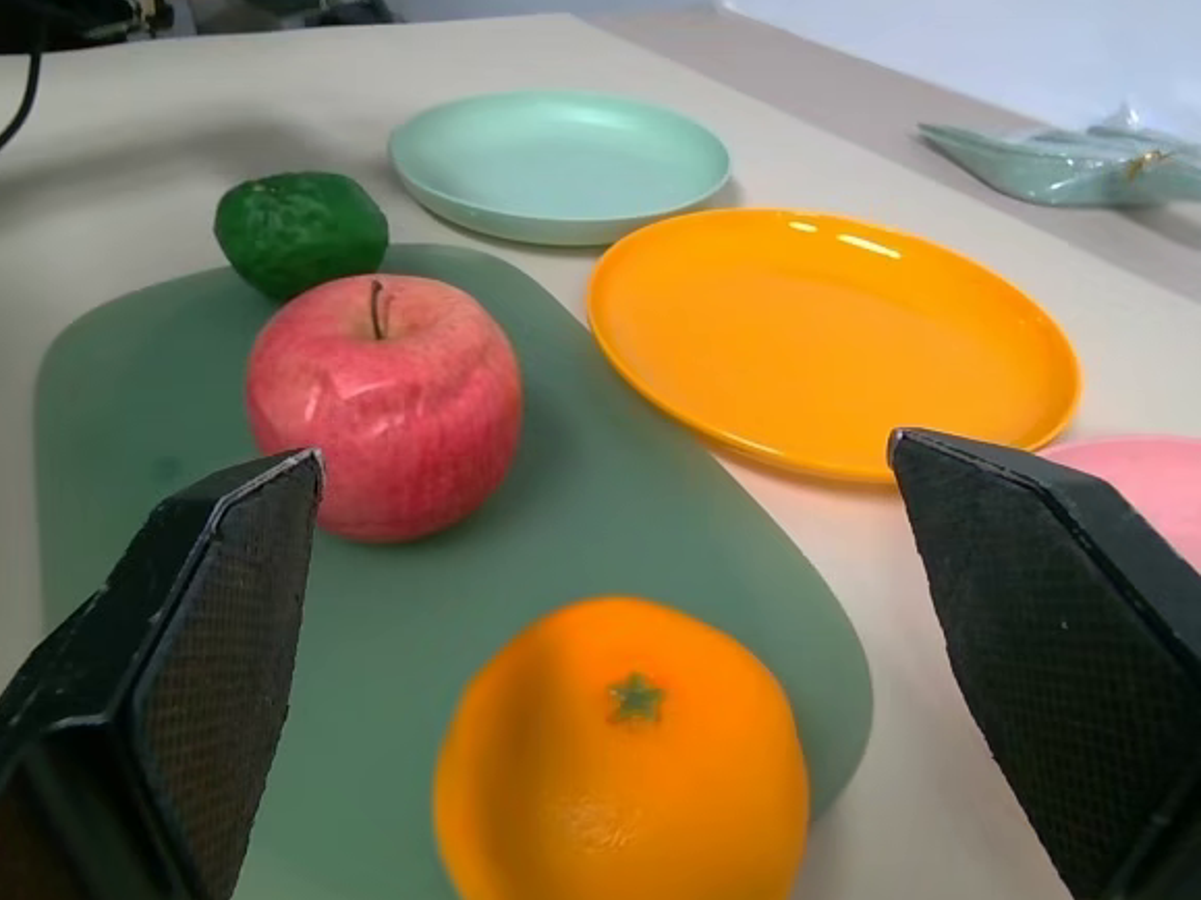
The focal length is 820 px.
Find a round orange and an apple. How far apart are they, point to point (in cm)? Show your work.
Round orange: pixel (623, 776), depth: about 14.3 cm
Apple: pixel (386, 372), depth: about 21.4 cm
Difference in the image plane: about 9.2 cm
Depth difference = 21.4 - 14.3 = 7.1 cm
Straight-line distance = sqrt(difference in the image plane^2 + depth difference^2) = sqrt(9.2^2 + 7.1^2) = 11.6 cm
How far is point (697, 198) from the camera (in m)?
0.43
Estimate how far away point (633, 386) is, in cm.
30.9
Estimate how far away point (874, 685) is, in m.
0.22
